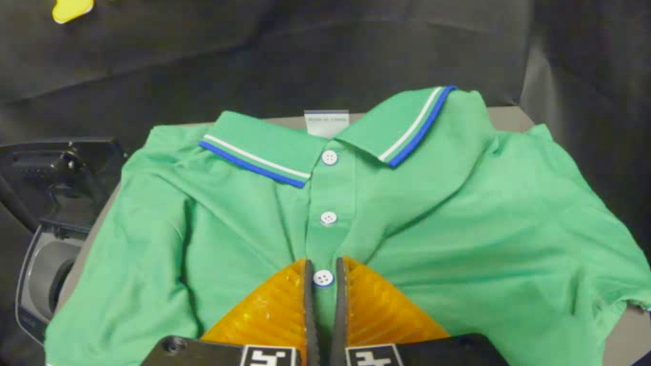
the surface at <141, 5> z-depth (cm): 40.1
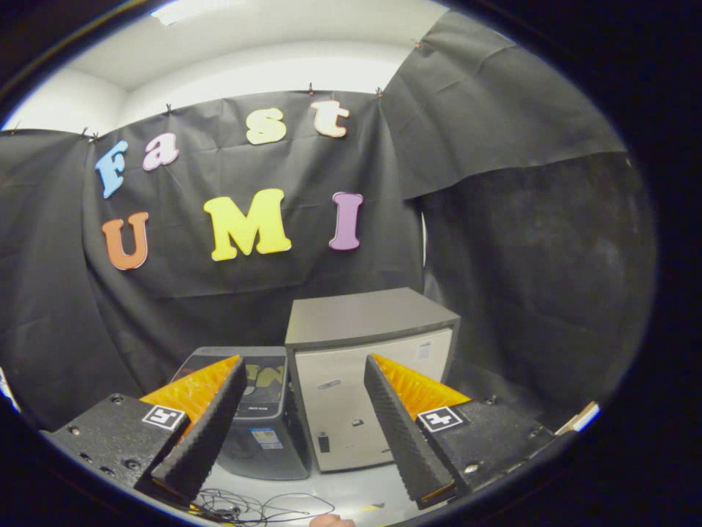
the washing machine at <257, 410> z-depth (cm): 45.7
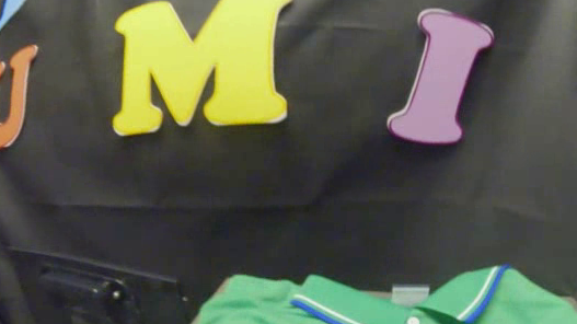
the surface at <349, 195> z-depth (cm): 63.6
